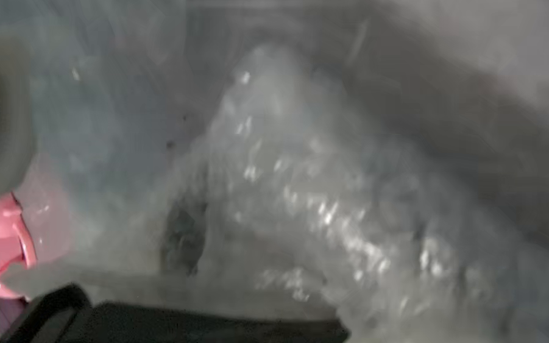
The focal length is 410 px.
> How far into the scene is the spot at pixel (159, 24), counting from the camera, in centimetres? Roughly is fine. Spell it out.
Fifteen centimetres
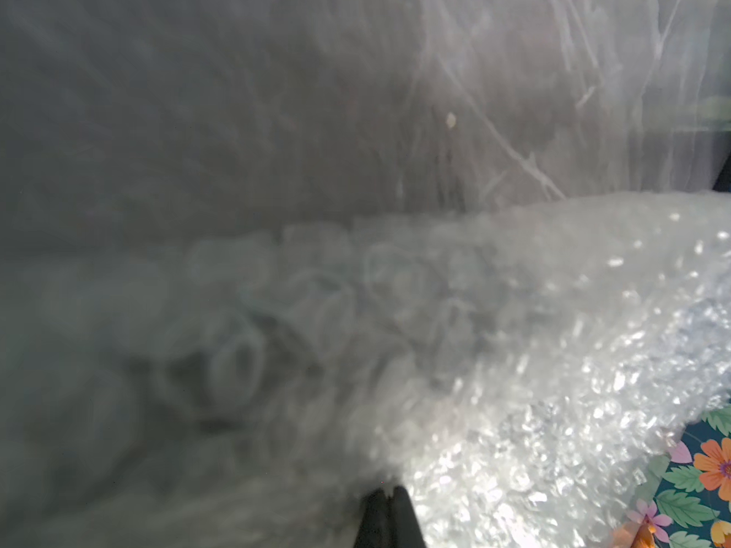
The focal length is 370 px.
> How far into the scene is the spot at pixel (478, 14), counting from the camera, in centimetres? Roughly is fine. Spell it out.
Eight centimetres
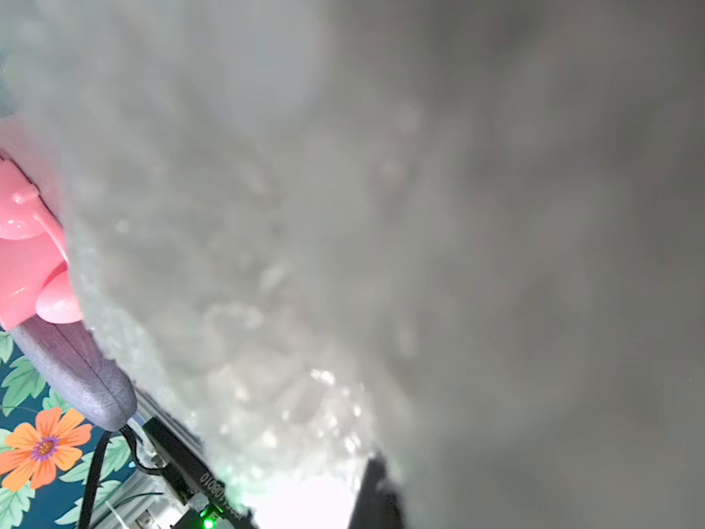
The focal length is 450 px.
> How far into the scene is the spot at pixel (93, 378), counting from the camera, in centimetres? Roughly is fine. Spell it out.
Thirty centimetres
